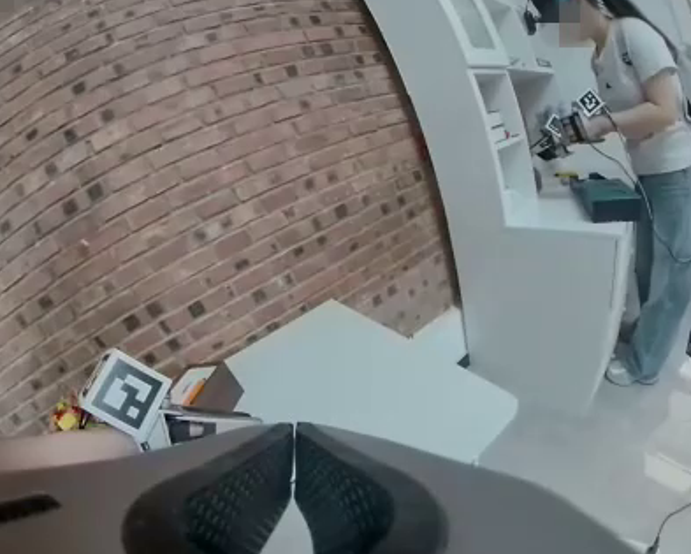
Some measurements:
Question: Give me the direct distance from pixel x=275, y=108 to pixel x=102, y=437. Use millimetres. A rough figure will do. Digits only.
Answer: 857

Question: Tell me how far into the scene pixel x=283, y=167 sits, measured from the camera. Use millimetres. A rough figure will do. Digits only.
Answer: 750

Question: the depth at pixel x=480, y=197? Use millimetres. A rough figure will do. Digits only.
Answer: 882

